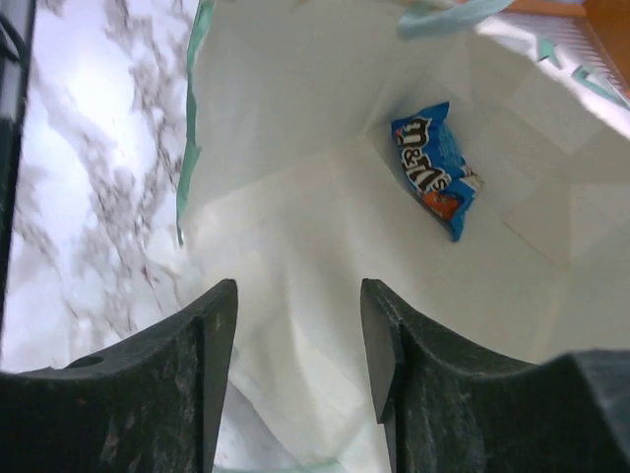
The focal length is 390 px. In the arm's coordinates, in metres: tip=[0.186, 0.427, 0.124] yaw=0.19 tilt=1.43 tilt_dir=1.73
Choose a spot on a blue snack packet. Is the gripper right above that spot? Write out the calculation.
Blue snack packet: at (447, 186)
Going straight down, the gripper lands at: (262, 355)
Error right in the image ≈ 0.135 m
Error up in the image ≈ 0.132 m
Image right, in the arm's axes = (cos(yaw), sin(yaw)) = (cos(0.19), sin(0.19)) = (0.982, 0.189)
Image up, in the arm's axes = (-sin(yaw), cos(yaw)) = (-0.189, 0.982)
Move = error right · image right + error up · image up = 0.135 · (0.982, 0.189) + 0.132 · (-0.189, 0.982) = (0.108, 0.155) m
Goal = tip + move = (0.186, 0.427) + (0.108, 0.155) = (0.294, 0.582) m
Length of the move = √(0.108² + 0.155²) = 0.189 m
Lined up (within 0.02 m)? 0.189 ≥ 0.02, so no
